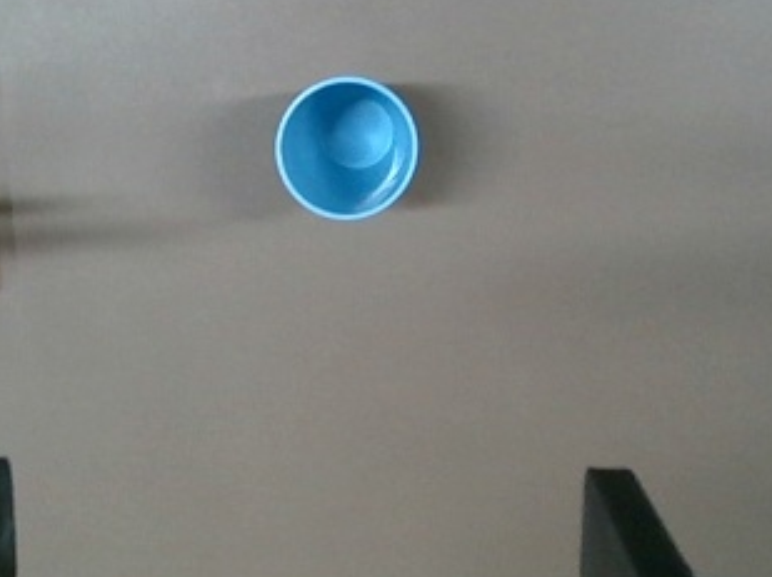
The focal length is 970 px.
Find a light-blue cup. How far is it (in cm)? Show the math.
Location: (348, 138)
Opposite edges: (276, 147), (418, 147)
Apparent size = 418 - 276 = 142 px
True size ~ 8.6 cm
Distance from the camera = focal length * true size / apparent size = 970 * 8.6 / 142 = 58.7 cm
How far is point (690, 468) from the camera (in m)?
0.65
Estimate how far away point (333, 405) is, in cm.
65.9
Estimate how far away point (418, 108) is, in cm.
63.3
